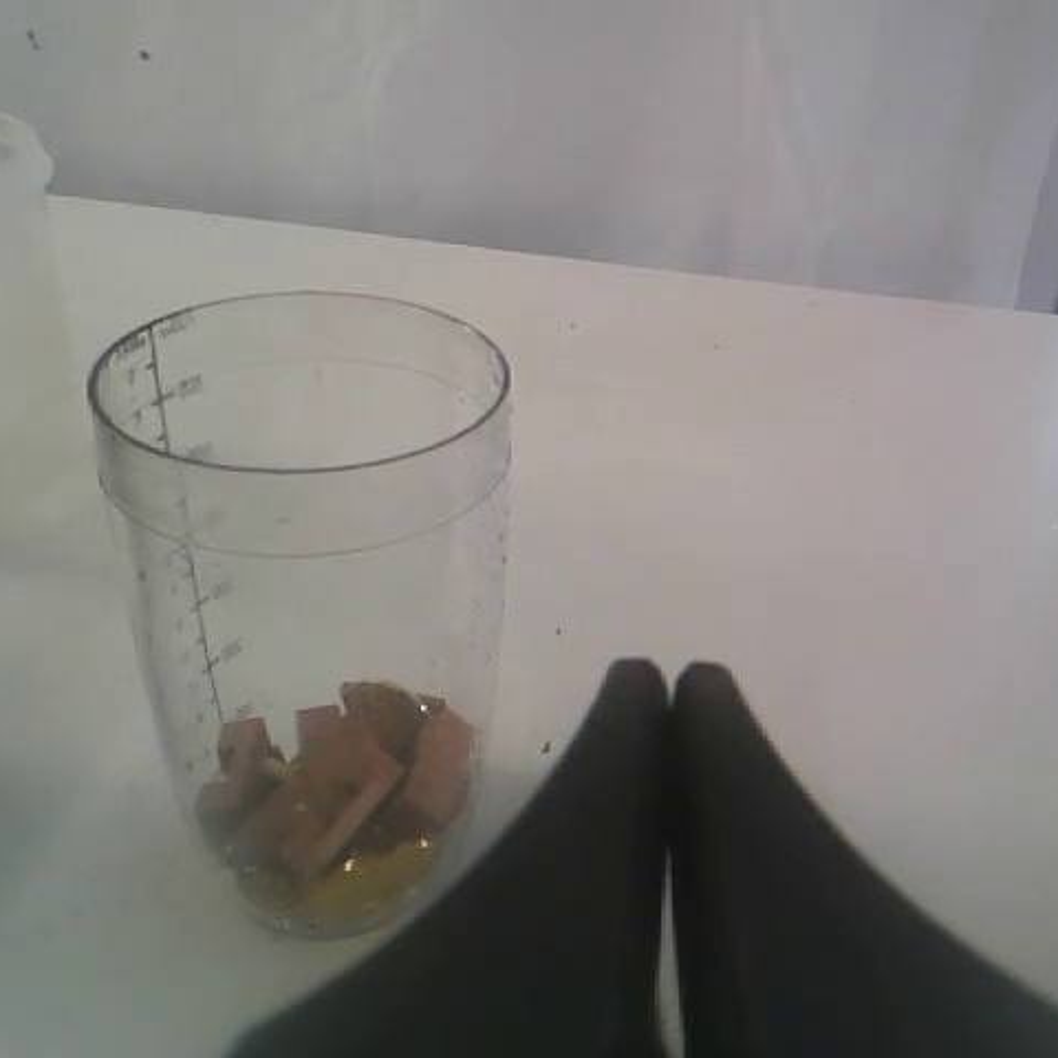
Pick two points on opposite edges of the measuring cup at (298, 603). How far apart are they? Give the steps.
Actual size ≈ 15.5 cm
Edge pixels: (298, 294), (298, 933)
Size in the image = 933 - 294 = 639 px
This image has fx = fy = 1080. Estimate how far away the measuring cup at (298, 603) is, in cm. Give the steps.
Distance from the camera = focal length * actual size / size in the image = 1080 * 15.5 / 639 = 26.2 cm
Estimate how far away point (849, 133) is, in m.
0.728
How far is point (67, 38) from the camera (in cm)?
73.4
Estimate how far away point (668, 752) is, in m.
0.097
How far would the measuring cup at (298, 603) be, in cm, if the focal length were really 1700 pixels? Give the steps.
Distance from the camera = focal length * actual size / size in the image = 1700 * 15.5 / 639 = 41.2 cm
